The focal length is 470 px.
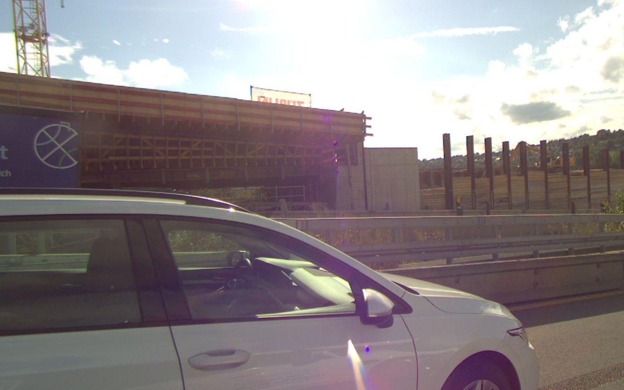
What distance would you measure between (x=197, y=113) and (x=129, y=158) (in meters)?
5.61

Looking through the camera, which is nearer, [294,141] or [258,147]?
[294,141]

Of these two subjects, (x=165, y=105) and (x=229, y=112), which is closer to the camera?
(x=165, y=105)

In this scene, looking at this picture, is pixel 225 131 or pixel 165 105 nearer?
pixel 165 105

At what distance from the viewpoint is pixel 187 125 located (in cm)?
2434

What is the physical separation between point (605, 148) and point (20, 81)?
4366 cm

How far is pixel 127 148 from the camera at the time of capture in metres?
25.6

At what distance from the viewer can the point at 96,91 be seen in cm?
2050

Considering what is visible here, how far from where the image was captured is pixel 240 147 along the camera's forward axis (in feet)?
92.0

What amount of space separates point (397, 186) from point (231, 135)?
11.2 m

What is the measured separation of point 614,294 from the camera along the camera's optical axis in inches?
271

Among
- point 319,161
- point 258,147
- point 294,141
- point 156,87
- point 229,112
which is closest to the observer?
point 156,87

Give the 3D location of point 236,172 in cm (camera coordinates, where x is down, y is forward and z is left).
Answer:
(-120, 2607, 414)

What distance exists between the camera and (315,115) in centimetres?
2582

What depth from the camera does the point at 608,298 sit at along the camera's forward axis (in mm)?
6582

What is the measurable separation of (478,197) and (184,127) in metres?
20.2

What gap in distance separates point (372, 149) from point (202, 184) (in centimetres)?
1473

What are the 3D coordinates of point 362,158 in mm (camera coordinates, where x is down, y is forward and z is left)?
(-2159, 28562, -3130)

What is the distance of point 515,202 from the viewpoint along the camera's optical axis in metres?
34.6

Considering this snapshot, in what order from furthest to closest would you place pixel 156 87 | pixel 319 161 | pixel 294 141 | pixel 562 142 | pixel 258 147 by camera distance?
1. pixel 562 142
2. pixel 319 161
3. pixel 258 147
4. pixel 294 141
5. pixel 156 87

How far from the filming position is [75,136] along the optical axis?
14949 millimetres

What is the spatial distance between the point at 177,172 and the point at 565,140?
102 ft

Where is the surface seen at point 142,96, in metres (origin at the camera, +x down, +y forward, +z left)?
(-4.22, 21.42, 7.55)
